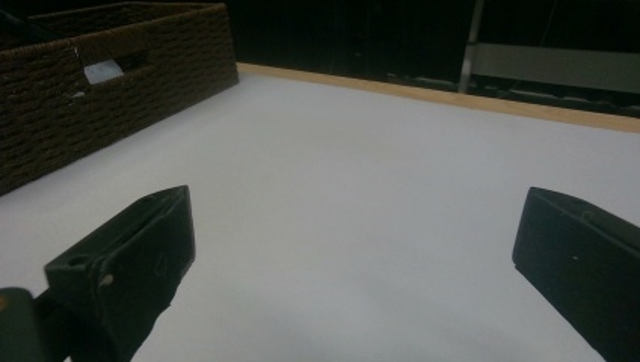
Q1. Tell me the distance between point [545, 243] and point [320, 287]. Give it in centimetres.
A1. roughly 15.7 centimetres

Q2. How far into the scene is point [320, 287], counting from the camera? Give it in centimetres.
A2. roughly 21.5 centimetres

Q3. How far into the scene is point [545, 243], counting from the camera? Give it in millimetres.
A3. roughly 79 millimetres

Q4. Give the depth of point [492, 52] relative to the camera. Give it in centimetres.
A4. roughly 152.9 centimetres

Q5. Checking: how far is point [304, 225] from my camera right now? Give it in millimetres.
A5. roughly 264 millimetres

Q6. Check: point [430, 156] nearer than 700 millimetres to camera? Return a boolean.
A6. true

